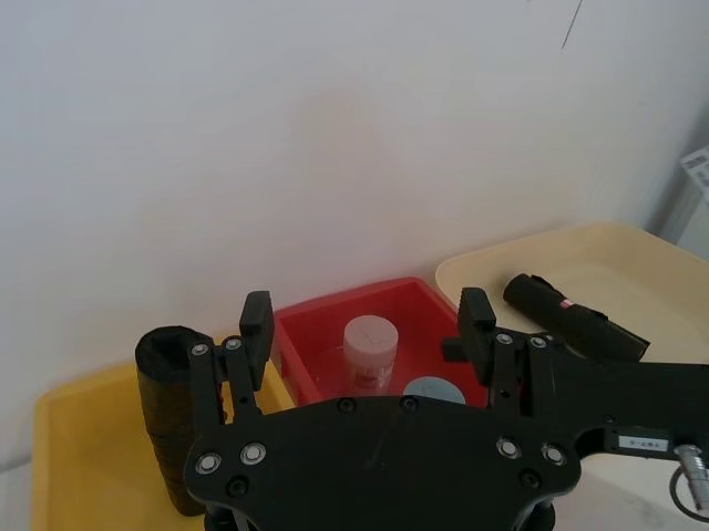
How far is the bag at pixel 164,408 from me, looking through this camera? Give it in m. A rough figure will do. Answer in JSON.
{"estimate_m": 0.26}

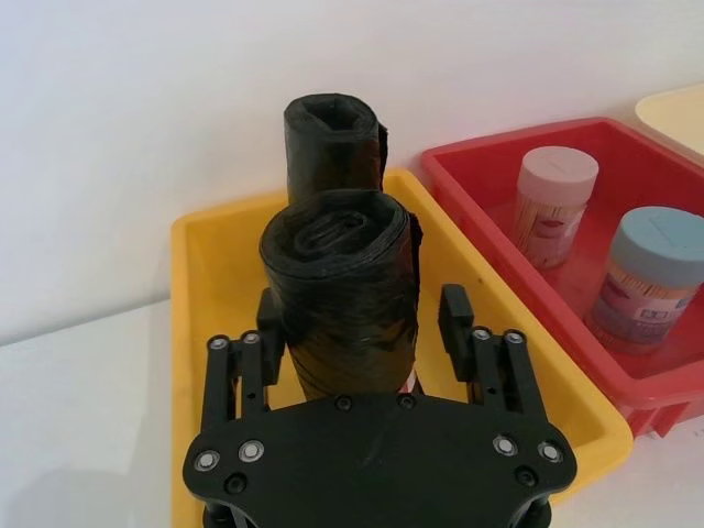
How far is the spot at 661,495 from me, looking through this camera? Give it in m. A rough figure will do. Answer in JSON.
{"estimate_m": 0.22}

